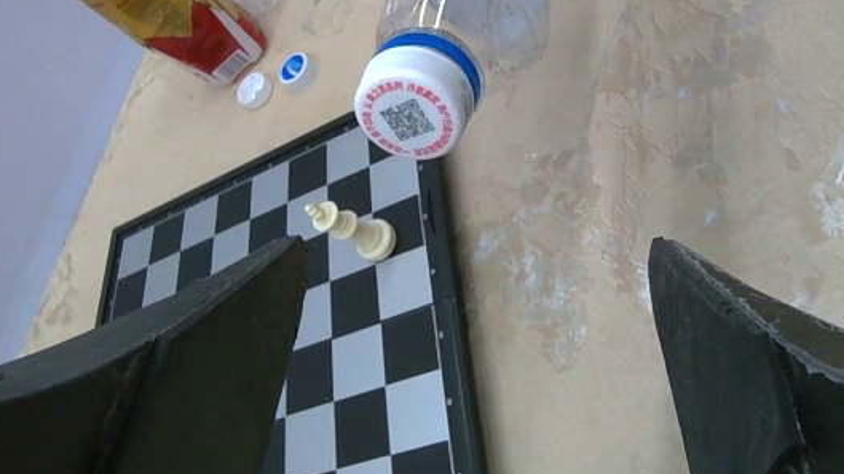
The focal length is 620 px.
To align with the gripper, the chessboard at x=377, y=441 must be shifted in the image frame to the right.
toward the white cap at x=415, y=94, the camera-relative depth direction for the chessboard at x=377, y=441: closer
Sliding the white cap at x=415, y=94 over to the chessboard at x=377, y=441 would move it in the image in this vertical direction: down.
